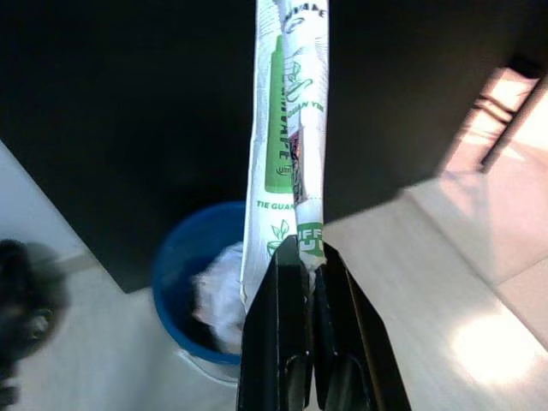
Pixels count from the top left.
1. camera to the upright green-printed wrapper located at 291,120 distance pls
9.8 cm.
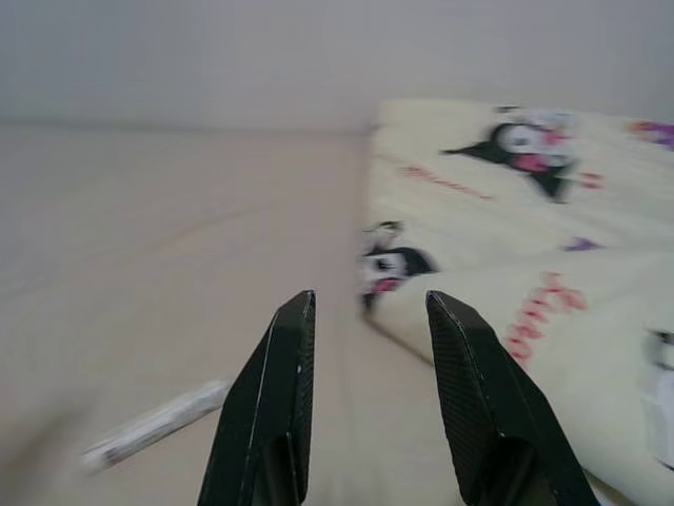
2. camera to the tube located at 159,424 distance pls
41.8 cm.
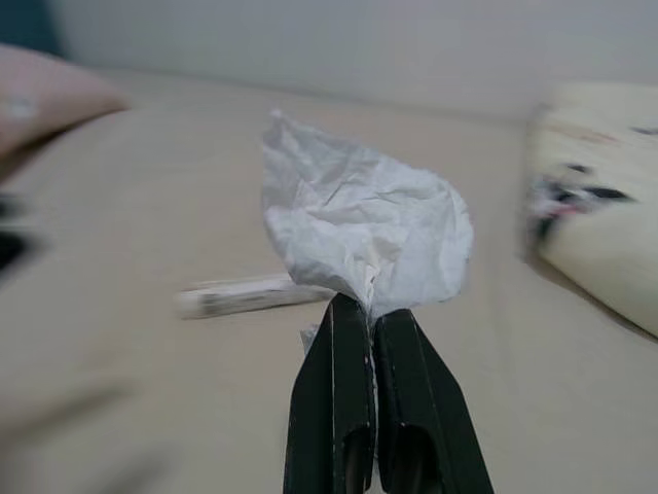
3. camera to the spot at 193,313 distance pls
32.5 cm.
